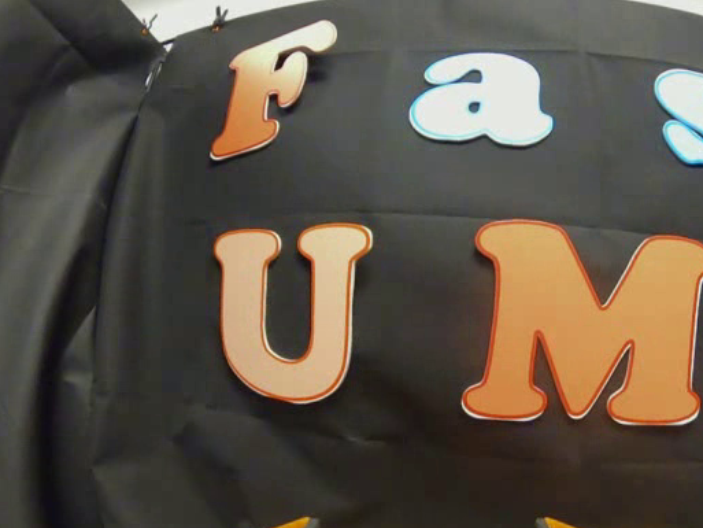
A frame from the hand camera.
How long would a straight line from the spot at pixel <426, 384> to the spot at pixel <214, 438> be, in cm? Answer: Around 43.3cm, point to point.
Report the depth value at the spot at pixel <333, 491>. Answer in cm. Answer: Roughly 67.0cm from the viewpoint.
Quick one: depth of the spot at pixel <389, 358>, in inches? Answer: About 26.1in from the camera.
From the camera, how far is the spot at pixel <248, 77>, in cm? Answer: Maybe 87.0cm.
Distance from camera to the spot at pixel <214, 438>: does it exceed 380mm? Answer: yes
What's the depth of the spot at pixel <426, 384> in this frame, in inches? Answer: About 25.2in from the camera.
